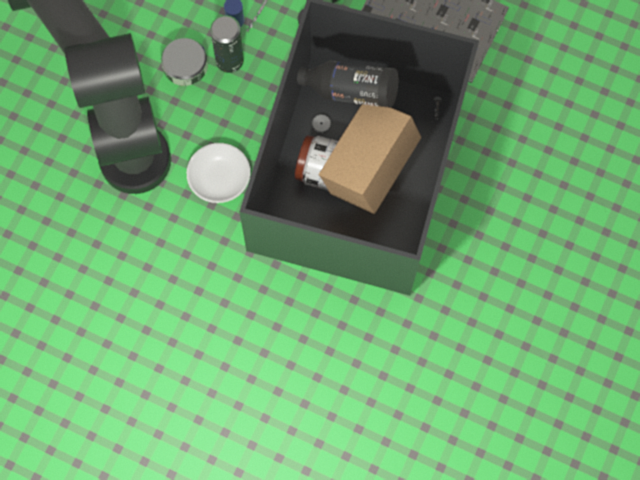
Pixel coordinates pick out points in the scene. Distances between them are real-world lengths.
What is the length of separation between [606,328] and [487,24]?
608mm

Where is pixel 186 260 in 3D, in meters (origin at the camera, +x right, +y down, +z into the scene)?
(-0.236, 0.036, 2.235)

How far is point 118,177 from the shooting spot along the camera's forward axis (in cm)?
224.4

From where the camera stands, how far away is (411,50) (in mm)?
2209

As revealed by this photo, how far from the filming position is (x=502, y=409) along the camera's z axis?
2158 mm

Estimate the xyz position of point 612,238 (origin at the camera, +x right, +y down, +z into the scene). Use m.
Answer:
(0.520, -0.003, 2.250)

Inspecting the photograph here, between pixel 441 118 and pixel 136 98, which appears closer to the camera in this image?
pixel 136 98

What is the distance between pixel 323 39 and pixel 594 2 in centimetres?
53.5

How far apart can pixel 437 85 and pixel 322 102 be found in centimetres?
21.3

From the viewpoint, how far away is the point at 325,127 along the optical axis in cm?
229.8

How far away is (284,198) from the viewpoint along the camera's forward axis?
7.437ft

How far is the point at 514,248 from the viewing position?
7.362 feet

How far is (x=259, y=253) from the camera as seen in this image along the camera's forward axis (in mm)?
2229

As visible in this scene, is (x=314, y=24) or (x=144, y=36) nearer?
(x=314, y=24)

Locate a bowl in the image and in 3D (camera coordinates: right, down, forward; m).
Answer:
(218, 173), at (-0.183, -0.120, 2.280)

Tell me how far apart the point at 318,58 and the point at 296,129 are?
14.6 cm

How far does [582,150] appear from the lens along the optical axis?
7.545ft

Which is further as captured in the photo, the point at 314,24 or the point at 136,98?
the point at 314,24

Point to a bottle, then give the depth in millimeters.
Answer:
(352, 83), 2095 millimeters
